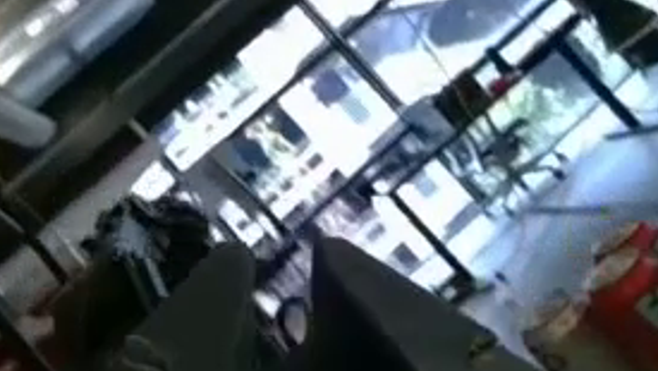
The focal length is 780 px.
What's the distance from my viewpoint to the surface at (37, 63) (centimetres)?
It's 359.0 cm away.
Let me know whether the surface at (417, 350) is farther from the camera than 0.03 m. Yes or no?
Yes.
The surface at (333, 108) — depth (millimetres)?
It's 3731 mm away.
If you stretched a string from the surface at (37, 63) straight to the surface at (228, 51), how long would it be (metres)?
Close to 0.939 m.
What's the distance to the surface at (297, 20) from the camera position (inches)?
Roughly 149.9 in from the viewpoint.
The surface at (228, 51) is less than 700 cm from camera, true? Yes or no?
Yes.
